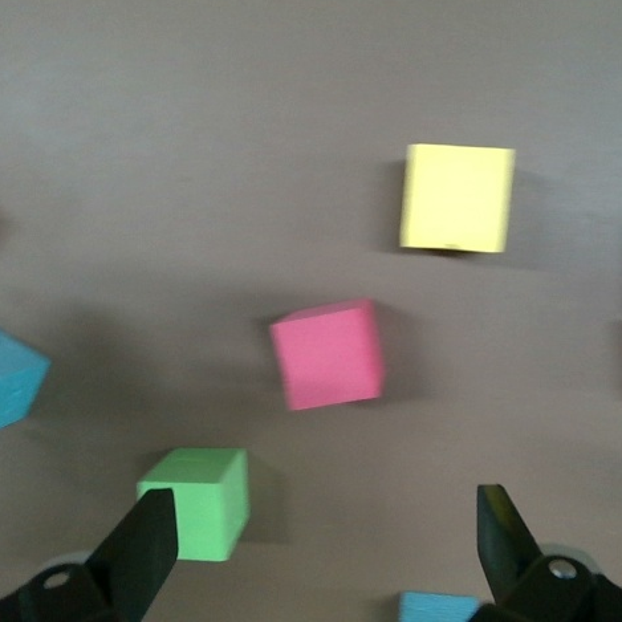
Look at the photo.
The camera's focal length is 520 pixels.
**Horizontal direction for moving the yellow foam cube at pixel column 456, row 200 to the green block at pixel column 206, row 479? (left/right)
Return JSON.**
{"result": "left"}

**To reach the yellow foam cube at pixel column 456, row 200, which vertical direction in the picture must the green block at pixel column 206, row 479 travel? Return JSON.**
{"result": "up"}

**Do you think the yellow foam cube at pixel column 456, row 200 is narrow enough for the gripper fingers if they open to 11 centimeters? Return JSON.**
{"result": true}

